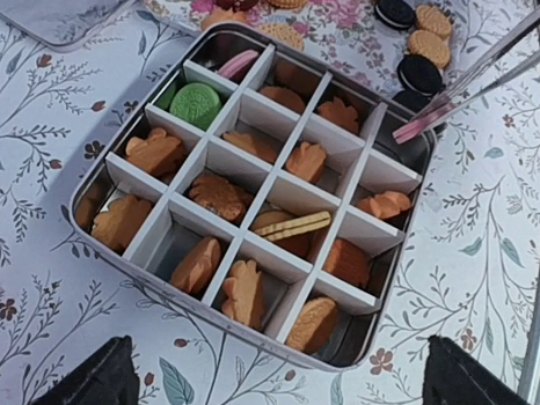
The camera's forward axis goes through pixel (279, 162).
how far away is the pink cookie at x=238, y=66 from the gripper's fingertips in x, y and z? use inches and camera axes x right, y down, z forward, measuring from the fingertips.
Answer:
(-1.1, -4.7, 6.9)
